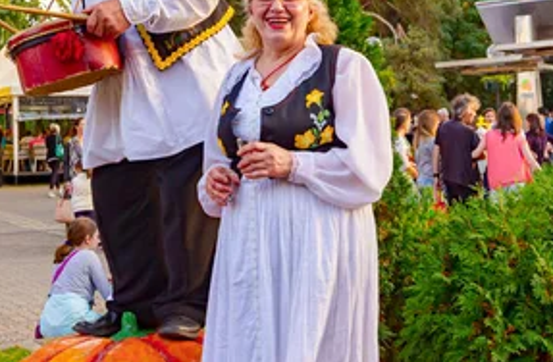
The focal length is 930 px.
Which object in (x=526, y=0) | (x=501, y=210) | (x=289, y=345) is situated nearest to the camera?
(x=289, y=345)

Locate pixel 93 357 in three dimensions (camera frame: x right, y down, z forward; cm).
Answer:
(-63, 61, 325)

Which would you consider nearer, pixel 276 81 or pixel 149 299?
pixel 276 81

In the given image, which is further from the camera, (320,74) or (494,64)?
(494,64)

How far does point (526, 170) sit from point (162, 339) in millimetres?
7707

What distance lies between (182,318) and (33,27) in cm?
112

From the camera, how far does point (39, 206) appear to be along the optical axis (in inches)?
783

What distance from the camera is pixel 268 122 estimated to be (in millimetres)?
2789

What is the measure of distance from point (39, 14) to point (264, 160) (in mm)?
944

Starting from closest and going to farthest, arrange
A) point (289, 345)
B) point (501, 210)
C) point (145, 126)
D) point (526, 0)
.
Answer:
point (289, 345), point (145, 126), point (501, 210), point (526, 0)

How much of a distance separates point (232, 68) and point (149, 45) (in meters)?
0.35

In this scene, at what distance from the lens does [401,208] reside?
4.68 m

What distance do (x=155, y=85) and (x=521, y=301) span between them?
169 cm

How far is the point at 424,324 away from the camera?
12.8ft

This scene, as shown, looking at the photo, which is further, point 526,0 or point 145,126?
point 526,0

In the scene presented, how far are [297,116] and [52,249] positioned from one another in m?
10.9

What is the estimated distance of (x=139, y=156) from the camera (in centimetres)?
326

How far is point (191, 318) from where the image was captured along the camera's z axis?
3307mm

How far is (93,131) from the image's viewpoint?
3421 mm

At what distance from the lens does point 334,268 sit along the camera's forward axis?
8.84 feet

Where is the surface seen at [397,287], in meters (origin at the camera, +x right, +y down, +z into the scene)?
(0.61, 0.54, 4.69)

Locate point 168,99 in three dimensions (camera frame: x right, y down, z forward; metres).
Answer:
(-0.38, -0.29, 3.26)

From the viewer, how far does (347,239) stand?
2.76 m
